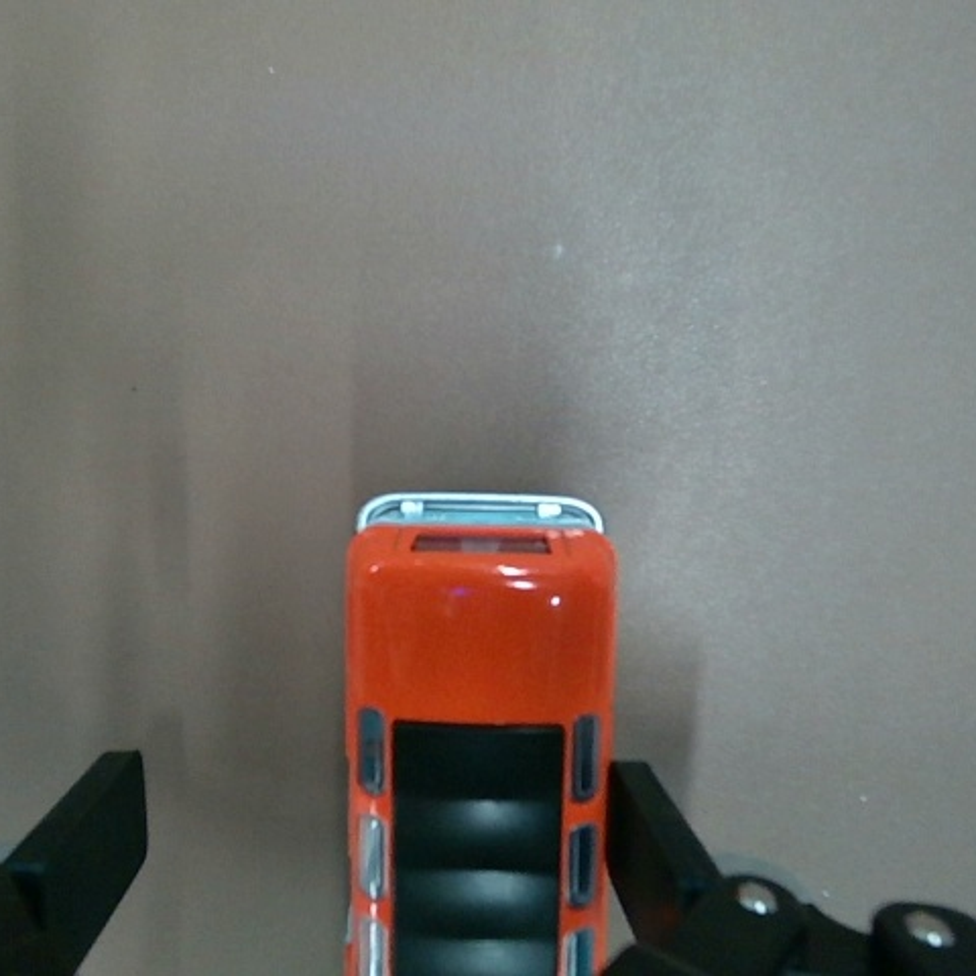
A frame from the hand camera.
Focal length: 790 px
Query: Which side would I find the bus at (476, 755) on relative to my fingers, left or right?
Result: From the hand's current position, the bus at (476, 755) is to the right.
